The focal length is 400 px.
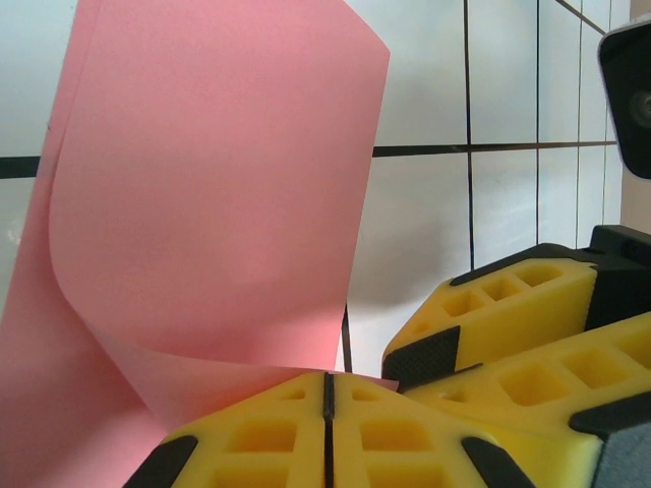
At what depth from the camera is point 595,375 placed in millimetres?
84

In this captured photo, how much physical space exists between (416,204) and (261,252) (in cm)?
8.2

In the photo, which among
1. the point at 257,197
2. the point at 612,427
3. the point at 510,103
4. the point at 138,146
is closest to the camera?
the point at 612,427

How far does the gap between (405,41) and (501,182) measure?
11.1 cm

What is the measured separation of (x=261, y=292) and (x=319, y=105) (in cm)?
6.2

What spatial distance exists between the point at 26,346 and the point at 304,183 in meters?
0.082

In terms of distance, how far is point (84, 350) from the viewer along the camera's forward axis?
86 mm

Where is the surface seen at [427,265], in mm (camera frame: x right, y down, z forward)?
(47, 9, 181)

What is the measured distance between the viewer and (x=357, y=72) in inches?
5.54

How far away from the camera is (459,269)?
203 mm

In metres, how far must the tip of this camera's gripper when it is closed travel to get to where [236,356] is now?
0.033

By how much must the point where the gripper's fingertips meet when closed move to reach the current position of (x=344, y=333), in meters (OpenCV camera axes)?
(0.006, -0.003, 0.051)

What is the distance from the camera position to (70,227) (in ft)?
0.272

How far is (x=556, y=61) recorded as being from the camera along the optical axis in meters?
0.286

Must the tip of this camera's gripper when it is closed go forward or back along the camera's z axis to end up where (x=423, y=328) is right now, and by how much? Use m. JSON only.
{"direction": "forward", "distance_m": 0.018}

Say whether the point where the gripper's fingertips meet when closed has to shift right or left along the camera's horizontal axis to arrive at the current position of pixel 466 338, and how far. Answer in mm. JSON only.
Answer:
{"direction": "right", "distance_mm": 37}

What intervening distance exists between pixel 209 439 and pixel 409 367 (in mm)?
60

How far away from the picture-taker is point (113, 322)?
0.294 feet

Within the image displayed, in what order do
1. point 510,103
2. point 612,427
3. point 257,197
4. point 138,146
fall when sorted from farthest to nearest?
point 510,103
point 257,197
point 138,146
point 612,427

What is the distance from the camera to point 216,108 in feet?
0.342

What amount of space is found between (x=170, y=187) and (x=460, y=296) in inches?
3.41

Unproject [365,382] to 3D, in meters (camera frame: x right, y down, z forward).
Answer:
(0.009, 0.029, 0.084)

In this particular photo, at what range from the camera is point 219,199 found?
0.107 meters

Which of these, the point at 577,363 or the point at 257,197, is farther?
the point at 257,197

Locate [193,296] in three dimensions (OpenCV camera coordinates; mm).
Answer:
(-33, 13, 103)

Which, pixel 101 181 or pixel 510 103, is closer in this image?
pixel 101 181

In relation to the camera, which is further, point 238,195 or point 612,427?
point 238,195
